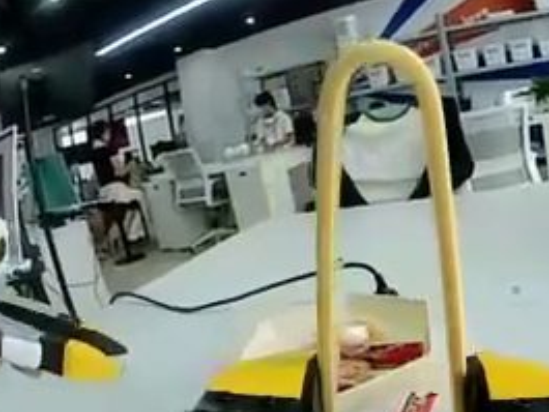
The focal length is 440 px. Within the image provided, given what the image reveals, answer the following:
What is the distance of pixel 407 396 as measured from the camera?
1.148 ft

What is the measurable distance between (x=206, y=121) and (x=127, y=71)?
1414mm

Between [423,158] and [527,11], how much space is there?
13.531 feet

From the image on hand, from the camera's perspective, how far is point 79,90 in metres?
1.938

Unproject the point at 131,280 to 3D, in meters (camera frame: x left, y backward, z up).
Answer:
(1.257, -3.607, -0.647)

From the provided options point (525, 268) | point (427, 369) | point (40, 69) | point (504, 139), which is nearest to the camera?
point (427, 369)

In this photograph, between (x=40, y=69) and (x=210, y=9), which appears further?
(x=210, y=9)

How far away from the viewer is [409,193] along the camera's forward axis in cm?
114.9

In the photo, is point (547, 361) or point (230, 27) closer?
point (547, 361)

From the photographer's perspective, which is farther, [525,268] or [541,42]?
[541,42]

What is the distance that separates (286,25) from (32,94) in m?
4.170

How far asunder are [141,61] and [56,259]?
14.576 feet

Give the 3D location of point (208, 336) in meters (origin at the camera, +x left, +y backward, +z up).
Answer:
(0.098, -0.586, -0.180)

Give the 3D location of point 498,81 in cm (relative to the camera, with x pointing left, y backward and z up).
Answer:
(-241.4, -418.0, 136.2)

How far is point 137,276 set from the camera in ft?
12.220

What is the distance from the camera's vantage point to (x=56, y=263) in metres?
1.841

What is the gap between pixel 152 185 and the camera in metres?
4.338

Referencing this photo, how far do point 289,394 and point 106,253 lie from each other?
16.646 ft

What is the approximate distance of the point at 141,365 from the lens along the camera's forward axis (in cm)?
53.4

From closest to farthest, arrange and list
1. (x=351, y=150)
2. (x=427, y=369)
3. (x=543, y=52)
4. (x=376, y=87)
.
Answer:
(x=427, y=369) < (x=351, y=150) < (x=543, y=52) < (x=376, y=87)

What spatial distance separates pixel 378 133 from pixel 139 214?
381.7 cm

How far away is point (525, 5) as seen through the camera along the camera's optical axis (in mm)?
3885

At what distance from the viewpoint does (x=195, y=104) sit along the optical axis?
18.115 feet
